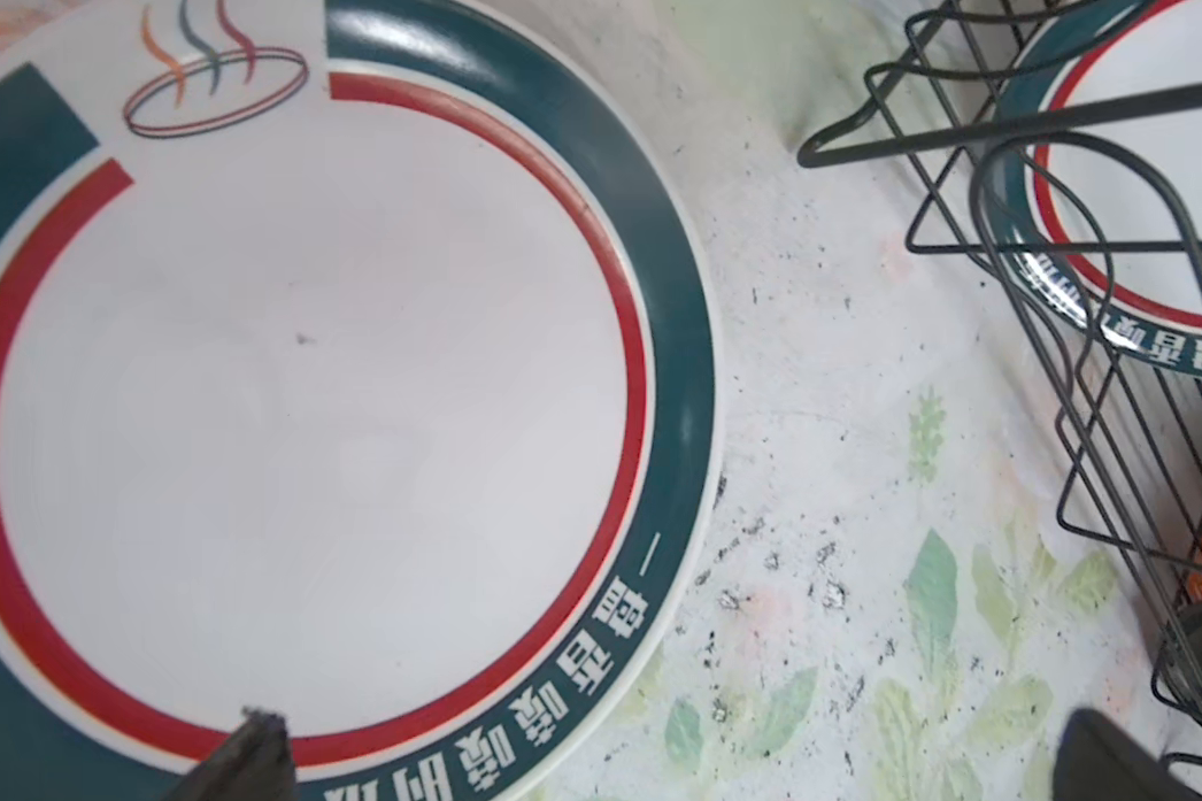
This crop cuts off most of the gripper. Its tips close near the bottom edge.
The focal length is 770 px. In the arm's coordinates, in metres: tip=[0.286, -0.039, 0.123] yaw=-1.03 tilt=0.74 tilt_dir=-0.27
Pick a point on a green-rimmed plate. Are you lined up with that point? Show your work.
Green-rimmed plate: at (259, 392)
Where the gripper would land if it went straight down: (410, 554)
Offset right in the image: about -0.032 m
Offset up in the image: about 0.038 m
Image right, in the arm's axes = (cos(yaw), sin(yaw)) = (cos(-1.03), sin(-1.03)) = (0.515, -0.857)
Image up, in the arm's axes = (-sin(yaw), cos(yaw)) = (0.857, 0.515)
Move = offset right * image right + offset up * image up = -0.032 * (0.515, -0.857) + 0.038 * (0.857, 0.515) = (0.016, 0.047) m
Target = tip + move = (0.286, -0.039) + (0.016, 0.047) = (0.302, 0.008) m
Distance to move = sqrt(0.016^2 + 0.047^2) = 0.050 m
Lined up (within 0.02 m)? 0.050 >= 0.02, so no
